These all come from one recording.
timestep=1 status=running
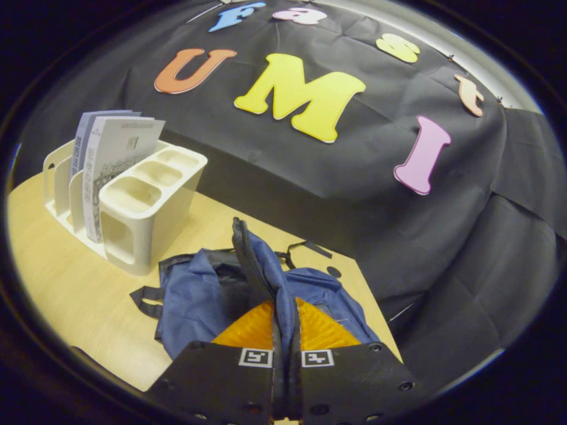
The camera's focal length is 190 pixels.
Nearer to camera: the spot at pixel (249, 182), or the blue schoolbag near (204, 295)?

The blue schoolbag near (204, 295) sits closer.

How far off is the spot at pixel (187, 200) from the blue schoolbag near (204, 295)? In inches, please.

I'd say 9.0 inches.

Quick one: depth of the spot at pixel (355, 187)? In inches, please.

The camera is 22.5 inches from the spot at pixel (355, 187).

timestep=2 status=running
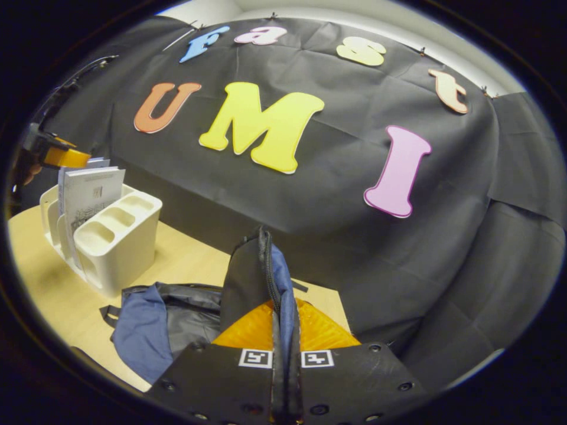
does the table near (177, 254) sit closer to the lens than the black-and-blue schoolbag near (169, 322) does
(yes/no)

No.

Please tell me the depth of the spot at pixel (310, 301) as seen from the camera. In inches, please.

The depth is 20.9 inches.

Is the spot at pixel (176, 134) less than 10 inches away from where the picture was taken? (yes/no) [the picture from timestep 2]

No.

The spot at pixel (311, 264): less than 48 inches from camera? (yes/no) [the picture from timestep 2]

Yes.

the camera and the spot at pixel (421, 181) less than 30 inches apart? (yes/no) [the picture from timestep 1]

Yes.

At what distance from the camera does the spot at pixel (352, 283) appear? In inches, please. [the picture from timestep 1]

It's 20.9 inches away.

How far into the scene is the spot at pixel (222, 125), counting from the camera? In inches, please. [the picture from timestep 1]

Estimated at 21.8 inches.

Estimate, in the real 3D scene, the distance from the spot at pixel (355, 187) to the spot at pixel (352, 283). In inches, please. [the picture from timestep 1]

It's about 13.3 inches.

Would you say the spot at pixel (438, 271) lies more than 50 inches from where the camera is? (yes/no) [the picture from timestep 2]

No.

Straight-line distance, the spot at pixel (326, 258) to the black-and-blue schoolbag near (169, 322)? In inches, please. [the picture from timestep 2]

Around 18.9 inches, point to point.

